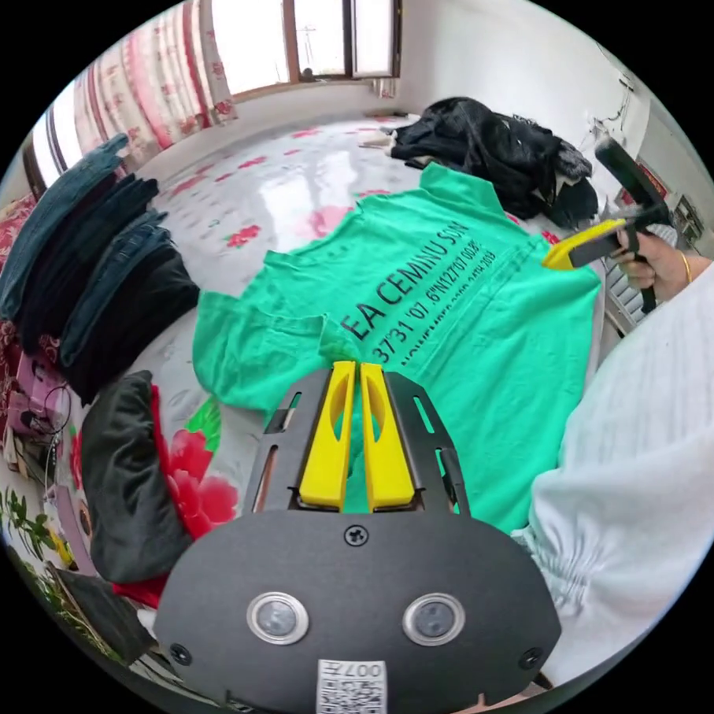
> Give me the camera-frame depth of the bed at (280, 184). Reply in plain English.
The z-distance from the camera to the bed at (280, 184) is 49.8 centimetres.
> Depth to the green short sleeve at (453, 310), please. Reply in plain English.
The estimated depth of the green short sleeve at (453, 310) from the camera is 27.2 centimetres.
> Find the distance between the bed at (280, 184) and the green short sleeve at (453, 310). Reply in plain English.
Between the bed at (280, 184) and the green short sleeve at (453, 310), the distance is 59.2 centimetres.
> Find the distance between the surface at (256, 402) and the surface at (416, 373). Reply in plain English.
The straight-line distance between the surface at (256, 402) and the surface at (416, 373) is 17.5 centimetres.
